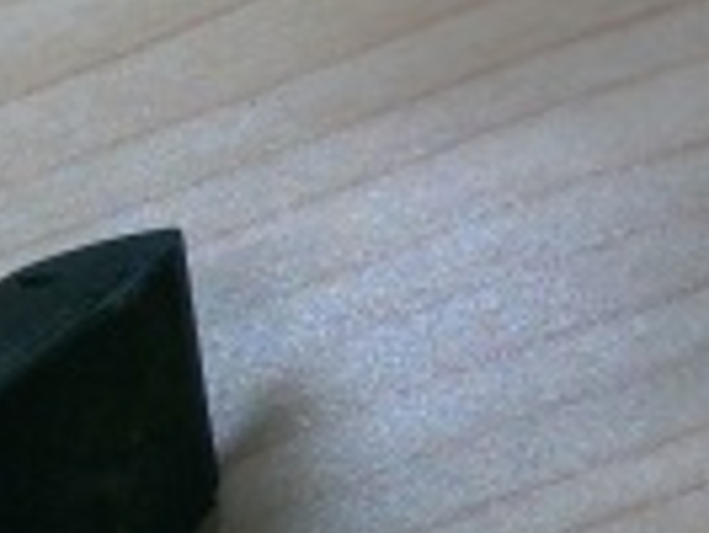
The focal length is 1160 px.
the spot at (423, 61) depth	5.2 inches
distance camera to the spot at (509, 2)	5.3 inches
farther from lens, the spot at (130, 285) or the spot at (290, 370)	The spot at (290, 370)
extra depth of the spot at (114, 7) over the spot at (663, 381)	1.2 inches
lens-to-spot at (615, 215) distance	4.7 inches
